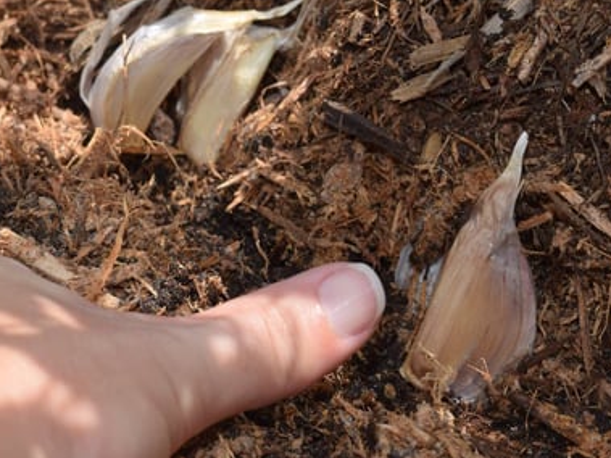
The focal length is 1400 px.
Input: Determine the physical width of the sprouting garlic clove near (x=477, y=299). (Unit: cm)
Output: Approx. 1.8 centimetres
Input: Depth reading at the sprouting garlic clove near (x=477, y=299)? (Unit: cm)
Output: Approx. 24.9 centimetres
